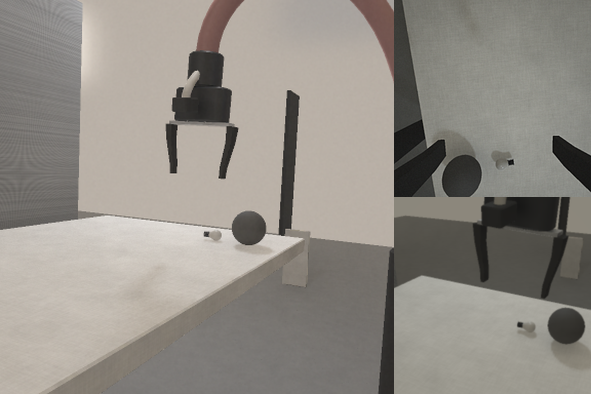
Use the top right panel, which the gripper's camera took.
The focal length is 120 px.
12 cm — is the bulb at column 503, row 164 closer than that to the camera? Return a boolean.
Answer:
False
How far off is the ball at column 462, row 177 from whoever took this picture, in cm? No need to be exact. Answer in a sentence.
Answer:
From the viewpoint of this photo, the ball at column 462, row 177 is 19 cm away.
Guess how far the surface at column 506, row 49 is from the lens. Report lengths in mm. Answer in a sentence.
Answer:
The surface at column 506, row 49 is at a depth of 225 mm.
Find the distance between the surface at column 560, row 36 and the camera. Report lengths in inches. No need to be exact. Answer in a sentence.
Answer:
The estimated depth of the surface at column 560, row 36 from the camera is 9 in.
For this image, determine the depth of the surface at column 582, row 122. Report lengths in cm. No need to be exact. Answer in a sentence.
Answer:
The depth of the surface at column 582, row 122 is 24 cm.
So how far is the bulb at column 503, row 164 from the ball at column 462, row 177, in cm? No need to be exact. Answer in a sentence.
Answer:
The distance separating the bulb at column 503, row 164 and the ball at column 462, row 177 is roughly 8 cm.
